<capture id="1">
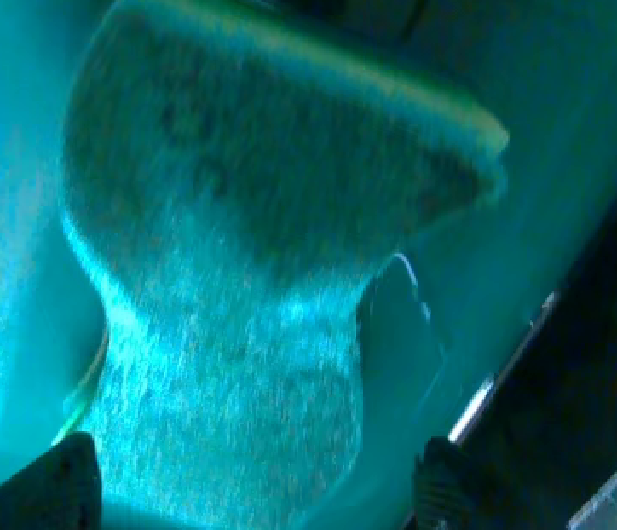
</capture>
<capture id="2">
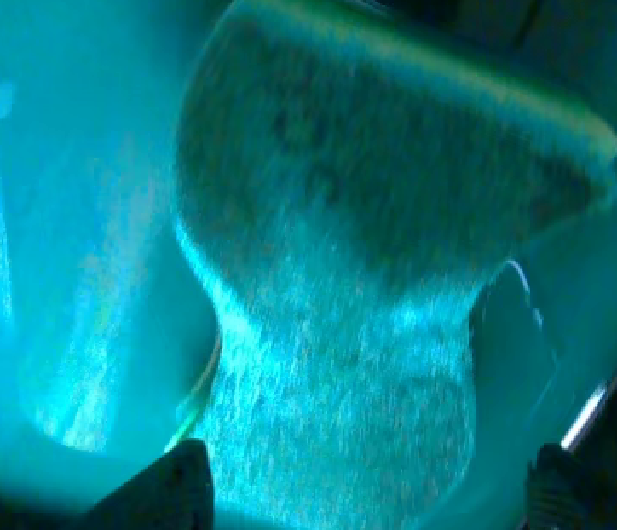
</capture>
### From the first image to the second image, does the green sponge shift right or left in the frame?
Right.

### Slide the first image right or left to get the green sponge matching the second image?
Right.

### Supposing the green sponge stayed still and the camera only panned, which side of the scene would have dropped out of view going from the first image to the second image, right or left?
Right.

